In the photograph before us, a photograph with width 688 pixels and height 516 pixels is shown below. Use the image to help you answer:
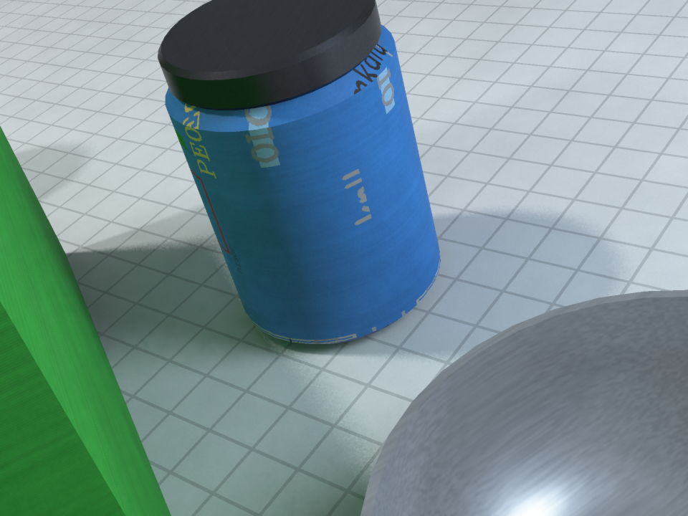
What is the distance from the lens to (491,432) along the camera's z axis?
294 mm

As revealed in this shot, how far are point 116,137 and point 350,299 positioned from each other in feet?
0.903

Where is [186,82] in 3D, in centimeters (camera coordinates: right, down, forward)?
(-5.4, -6.0, 32.7)

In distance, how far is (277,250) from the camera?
356 mm

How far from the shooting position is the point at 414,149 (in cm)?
37.0

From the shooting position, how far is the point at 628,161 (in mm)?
443

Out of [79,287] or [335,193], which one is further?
[79,287]

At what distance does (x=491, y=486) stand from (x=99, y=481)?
140mm

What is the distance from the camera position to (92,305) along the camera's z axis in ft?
1.479

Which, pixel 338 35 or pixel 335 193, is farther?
pixel 335 193

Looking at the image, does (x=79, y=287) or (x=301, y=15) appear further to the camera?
(x=79, y=287)

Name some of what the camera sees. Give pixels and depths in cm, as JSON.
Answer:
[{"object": "jar", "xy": [304, 162], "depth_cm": 33.2}]

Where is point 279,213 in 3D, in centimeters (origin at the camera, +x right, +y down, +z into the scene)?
(-2.3, -1.6, 34.4)

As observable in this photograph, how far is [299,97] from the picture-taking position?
32.3 cm

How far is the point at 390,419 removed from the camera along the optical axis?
0.350 metres

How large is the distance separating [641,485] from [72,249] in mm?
316

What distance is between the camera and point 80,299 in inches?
16.76

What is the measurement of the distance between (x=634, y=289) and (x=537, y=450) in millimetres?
105
